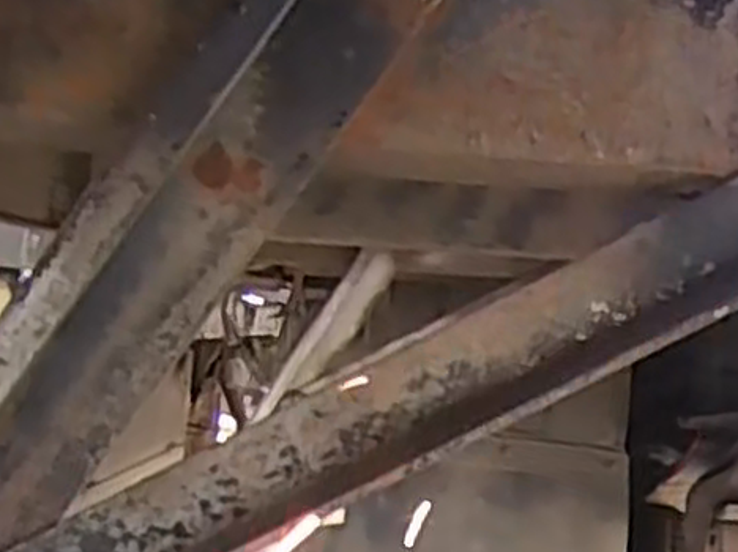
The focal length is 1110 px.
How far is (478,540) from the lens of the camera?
4.496ft

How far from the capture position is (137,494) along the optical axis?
0.327m

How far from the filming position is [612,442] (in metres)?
1.411

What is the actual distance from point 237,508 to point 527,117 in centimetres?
14.3

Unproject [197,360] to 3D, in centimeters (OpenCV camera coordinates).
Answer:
(-17.0, 8.6, 112.4)

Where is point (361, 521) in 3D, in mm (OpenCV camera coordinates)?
(-9, 303, 1357)

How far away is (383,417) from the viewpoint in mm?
324

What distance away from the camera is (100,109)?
33.5 cm

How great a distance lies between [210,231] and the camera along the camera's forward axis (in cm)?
33.1

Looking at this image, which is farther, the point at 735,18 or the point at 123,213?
the point at 735,18

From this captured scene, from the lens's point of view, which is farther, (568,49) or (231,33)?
(568,49)

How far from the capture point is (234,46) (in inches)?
11.54

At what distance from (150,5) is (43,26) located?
0.031 m

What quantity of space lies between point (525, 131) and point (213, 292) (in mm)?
103

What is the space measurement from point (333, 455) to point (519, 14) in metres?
0.139

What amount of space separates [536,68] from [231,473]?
0.486 feet

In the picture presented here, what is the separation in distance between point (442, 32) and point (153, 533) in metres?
0.169

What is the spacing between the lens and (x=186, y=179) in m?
0.329

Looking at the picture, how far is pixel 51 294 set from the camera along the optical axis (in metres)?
0.296

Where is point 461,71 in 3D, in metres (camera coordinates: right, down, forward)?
(0.027, -0.059, 0.330)
